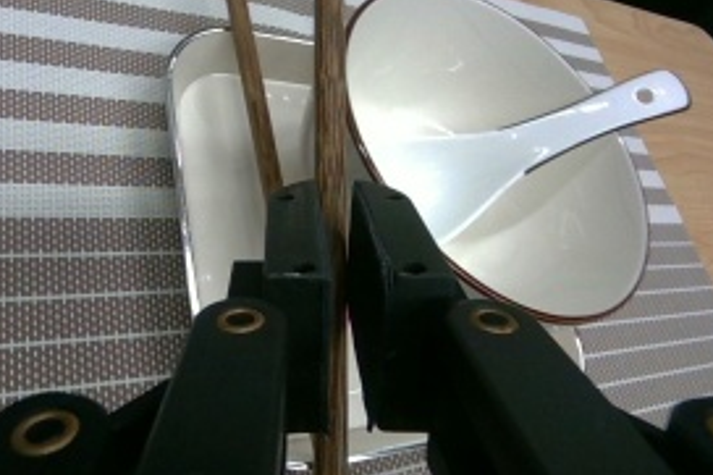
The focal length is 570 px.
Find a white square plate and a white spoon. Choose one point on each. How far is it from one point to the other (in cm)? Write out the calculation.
White square plate: at (211, 174), depth ≈ 19.6 cm
White spoon: at (564, 127), depth ≈ 19.2 cm
Difference across the image ≈ 12.1 cm
Depth difference = 19.6 - 19.2 = 0.4 cm
Total distance = √(difference across the image² + depth difference²) = √(12.1² + 0.4²) = 12.1 cm
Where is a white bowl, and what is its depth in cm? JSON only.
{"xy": [512, 200], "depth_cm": 21.1}
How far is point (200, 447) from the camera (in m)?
0.05
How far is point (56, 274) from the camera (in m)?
0.16
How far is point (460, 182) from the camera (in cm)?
19.6
